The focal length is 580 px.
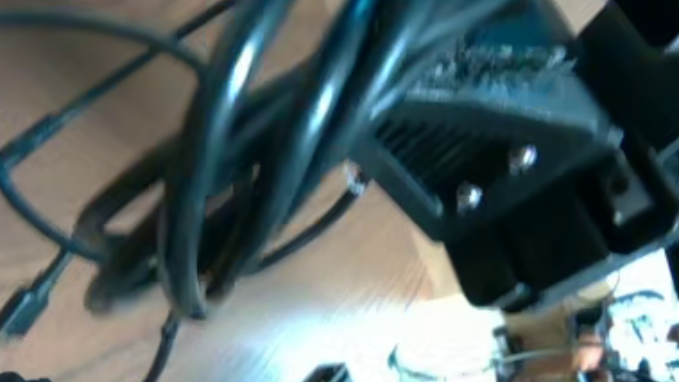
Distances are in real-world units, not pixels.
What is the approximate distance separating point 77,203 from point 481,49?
1.103 feet

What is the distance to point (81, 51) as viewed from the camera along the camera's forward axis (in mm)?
451

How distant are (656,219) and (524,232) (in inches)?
1.46

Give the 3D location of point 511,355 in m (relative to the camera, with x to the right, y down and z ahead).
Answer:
(1.034, 0.994, 3.509)

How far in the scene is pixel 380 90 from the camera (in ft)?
0.30

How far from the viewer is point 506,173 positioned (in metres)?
0.17

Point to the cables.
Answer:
[258,113]

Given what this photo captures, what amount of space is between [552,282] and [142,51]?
43.4 centimetres

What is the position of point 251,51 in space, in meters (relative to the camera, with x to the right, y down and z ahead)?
(-0.012, -0.019, 0.081)

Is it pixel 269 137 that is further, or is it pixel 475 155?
pixel 475 155

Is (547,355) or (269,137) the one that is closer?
(269,137)

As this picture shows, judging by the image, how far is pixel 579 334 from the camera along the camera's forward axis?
3554 millimetres

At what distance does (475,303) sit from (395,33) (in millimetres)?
123

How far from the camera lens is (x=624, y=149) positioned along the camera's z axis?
0.18 metres

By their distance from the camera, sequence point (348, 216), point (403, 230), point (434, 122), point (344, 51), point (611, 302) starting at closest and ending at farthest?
point (344, 51) → point (434, 122) → point (348, 216) → point (403, 230) → point (611, 302)

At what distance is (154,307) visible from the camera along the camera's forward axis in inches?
17.37

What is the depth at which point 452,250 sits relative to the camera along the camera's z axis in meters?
0.19

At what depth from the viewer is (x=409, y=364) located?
273.3cm
